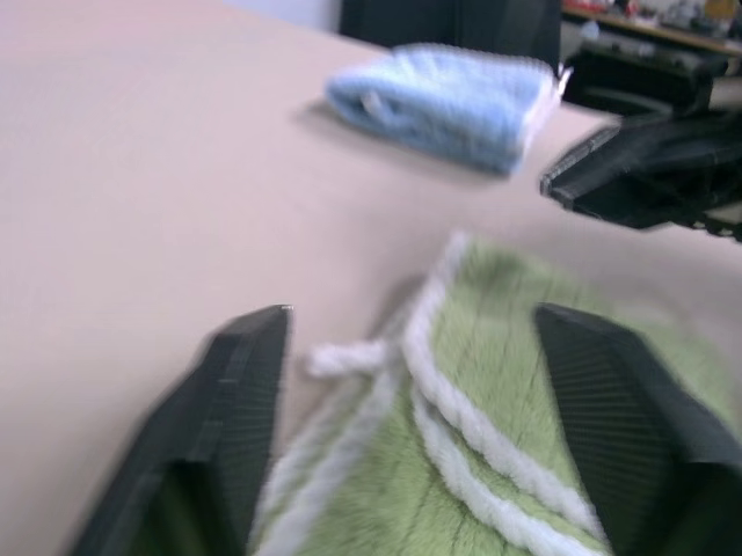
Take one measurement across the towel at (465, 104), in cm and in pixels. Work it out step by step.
Actual span ≈ 16.5 cm
Endpoints: (336, 76), (544, 122)
Apparent span = √((544 - 336)² + (122 - 76)²) = 213 px
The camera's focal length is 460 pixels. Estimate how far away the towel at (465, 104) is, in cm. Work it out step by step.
Distance from the camera = focal length × actual span / apparent span = 460 × 16.5 / 213 = 35.6 cm
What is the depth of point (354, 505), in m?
0.130
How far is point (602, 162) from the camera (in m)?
0.136
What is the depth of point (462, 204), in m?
0.300
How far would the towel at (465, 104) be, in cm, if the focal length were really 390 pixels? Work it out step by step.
Distance from the camera = focal length × actual span / apparent span = 390 × 16.5 / 213 = 30.2 cm
